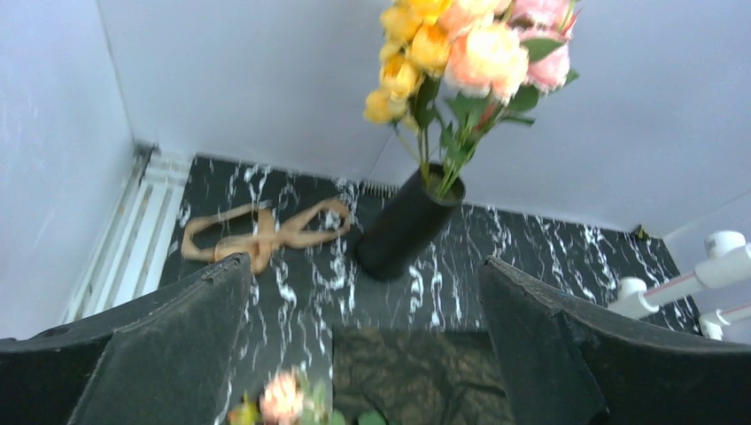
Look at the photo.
State the distance between the gripper fingertips and the vase.
372 mm.
